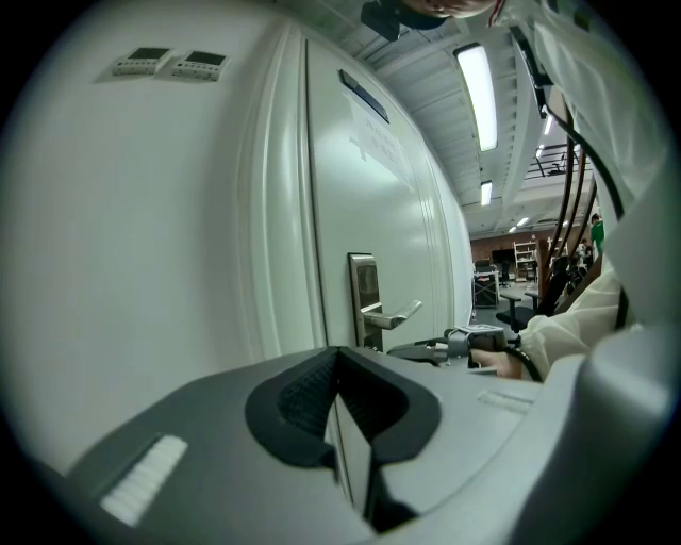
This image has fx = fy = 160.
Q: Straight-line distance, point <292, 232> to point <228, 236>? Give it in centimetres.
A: 7.6 cm.
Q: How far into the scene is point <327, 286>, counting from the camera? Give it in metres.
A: 0.237 m.
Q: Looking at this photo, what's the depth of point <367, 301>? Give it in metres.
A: 0.283 m.
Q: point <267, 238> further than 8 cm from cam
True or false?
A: True.
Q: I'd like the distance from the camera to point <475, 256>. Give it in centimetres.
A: 398.7 cm.
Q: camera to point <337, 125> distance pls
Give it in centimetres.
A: 28.4 cm.
